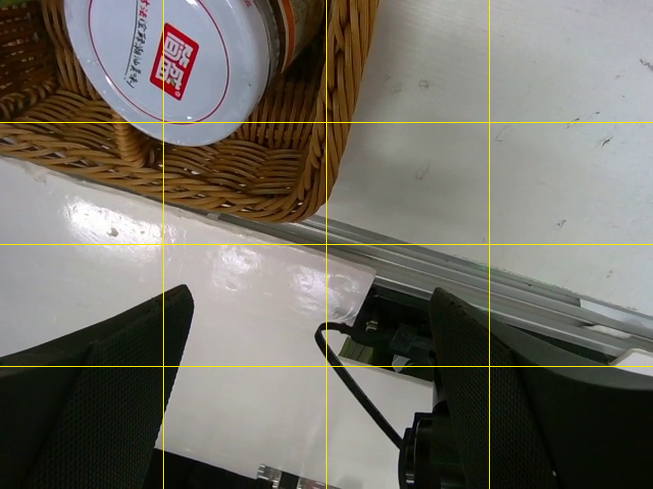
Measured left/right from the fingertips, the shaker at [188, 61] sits 3.5 cm left.
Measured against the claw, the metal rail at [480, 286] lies right.
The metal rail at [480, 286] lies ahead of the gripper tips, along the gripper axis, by 8.6 cm.
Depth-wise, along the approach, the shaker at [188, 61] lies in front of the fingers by 3.7 cm.
